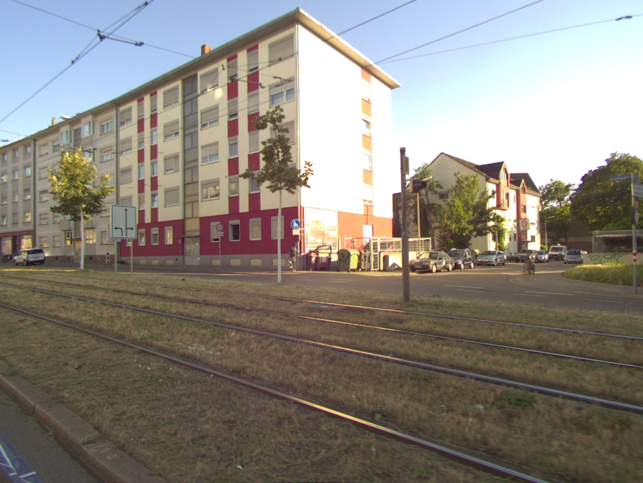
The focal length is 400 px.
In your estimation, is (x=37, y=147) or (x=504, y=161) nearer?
(x=37, y=147)

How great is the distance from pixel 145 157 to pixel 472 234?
120ft

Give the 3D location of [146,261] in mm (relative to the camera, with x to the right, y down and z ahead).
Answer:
(-15858, 1799, 35962)

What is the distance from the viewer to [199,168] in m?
31.4

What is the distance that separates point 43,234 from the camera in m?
48.1

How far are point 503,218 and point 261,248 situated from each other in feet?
129

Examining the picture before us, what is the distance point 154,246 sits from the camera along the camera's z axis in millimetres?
35159

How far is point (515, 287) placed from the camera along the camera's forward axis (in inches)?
627

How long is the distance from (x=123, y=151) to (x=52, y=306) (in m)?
34.4

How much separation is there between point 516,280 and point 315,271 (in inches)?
427

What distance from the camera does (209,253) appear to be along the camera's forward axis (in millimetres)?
30632

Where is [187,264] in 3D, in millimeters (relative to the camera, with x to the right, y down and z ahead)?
(-10870, 1809, 32223)

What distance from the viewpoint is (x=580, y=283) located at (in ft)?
54.2

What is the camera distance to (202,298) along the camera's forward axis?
991cm

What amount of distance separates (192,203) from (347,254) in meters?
14.6

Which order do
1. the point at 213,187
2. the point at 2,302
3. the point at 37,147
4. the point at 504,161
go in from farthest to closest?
the point at 504,161 > the point at 37,147 > the point at 213,187 > the point at 2,302

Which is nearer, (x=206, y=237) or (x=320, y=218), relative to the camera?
(x=320, y=218)

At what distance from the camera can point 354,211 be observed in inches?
1211

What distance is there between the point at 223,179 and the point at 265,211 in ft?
16.2

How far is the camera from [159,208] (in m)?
34.7

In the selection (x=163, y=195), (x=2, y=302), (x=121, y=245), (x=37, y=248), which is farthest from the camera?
(x=37, y=248)

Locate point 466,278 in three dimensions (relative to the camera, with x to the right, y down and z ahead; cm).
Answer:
(722, 177, 2011)
